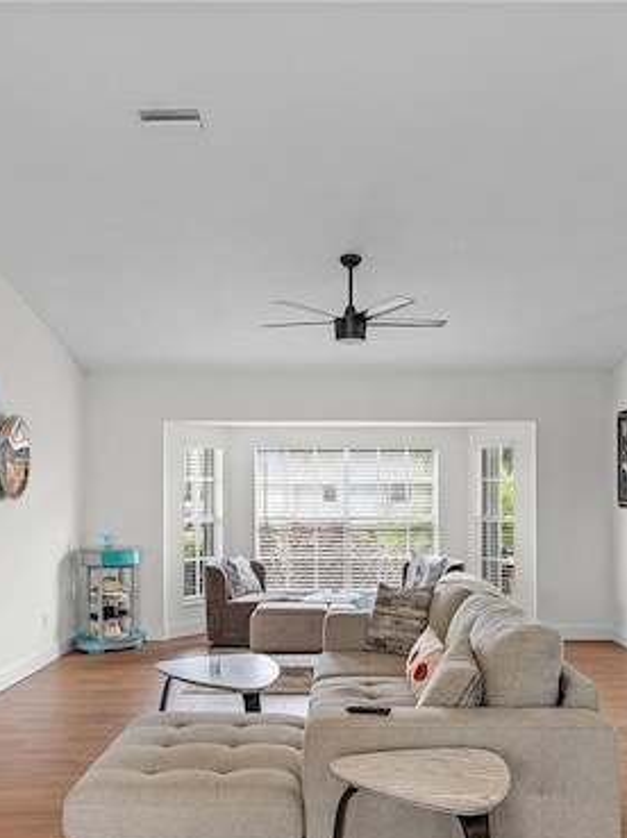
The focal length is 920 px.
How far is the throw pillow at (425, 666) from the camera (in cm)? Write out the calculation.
Endpoints: (428, 627), (417, 698)
True span ≈ 30.6 cm
Apparent span = √((428 − 417)² + (698 − 627)²) = 72 px
Distance from the camera = focal length × true span / apparent span = 920 × 30.6 / 72 = 391.0 cm
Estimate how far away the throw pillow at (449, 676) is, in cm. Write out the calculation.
Endpoints: (462, 637), (462, 708)
True span ≈ 22.1 cm
Apparent span = 708 − 637 = 71 px
Distance from the camera = focal length × true span / apparent span = 920 × 22.1 / 71 = 286.4 cm
